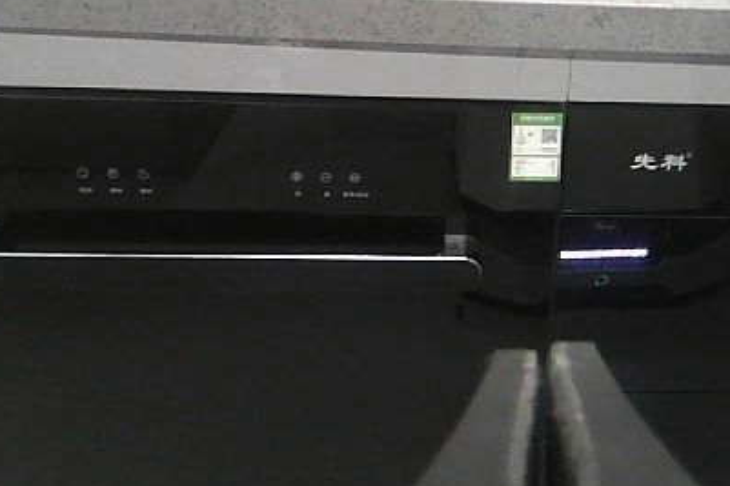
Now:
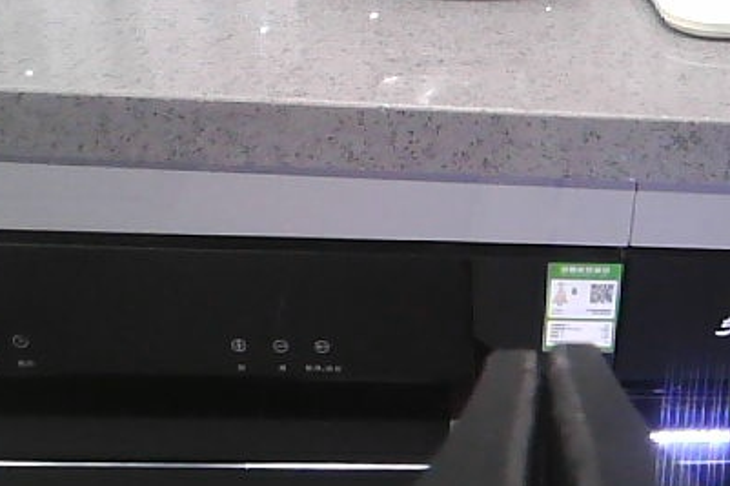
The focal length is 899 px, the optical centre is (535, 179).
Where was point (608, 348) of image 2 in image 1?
[556, 178]
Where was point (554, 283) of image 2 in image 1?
[516, 128]
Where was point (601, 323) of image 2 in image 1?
[550, 158]
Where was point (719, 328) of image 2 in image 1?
[633, 163]
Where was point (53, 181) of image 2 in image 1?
[174, 51]
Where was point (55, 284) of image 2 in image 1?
[171, 129]
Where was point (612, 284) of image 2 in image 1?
[557, 129]
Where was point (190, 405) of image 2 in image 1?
[261, 222]
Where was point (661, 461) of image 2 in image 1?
on the gripper
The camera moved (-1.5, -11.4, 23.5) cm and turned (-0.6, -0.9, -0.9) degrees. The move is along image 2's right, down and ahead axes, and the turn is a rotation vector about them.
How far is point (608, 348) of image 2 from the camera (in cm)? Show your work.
Same point in image 1: (556, 178)
Lens distortion: small
Without the rotation = (556, 178) rotated by (0.6, 0.9, 0.9) degrees = (570, 169)
Parallax in y = 169 - 348 = -179 px
Pixels from centre = 169 - 179 = -10 px
Depth = (focal length * move down - pixels from centre * move ahead) / parallax = (899 * (-11.4) - (-10) * 23.5) / (-179) = (-10248.6 - (-235)) / (-179) = -10013.6 / (-179) = 55.9 cm
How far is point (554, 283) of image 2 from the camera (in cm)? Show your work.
Same point in image 1: (516, 128)
Lens distortion: small
Without the rotation = (516, 128) rotated by (0.6, 0.9, 0.9) degrees = (531, 118)
Parallax in y = 118 - 283 = -165 px
Pixels from centre = 118 - 179 = -61 px
Depth = (focal length * move down - pixels from centre * move ahead) / parallax = (899 * (-11.4) - (-61) * 23.5) / (-165) = (-10248.6 - (-1433.5)) / (-165) = -8815.1 / (-165) = 53.4 cm
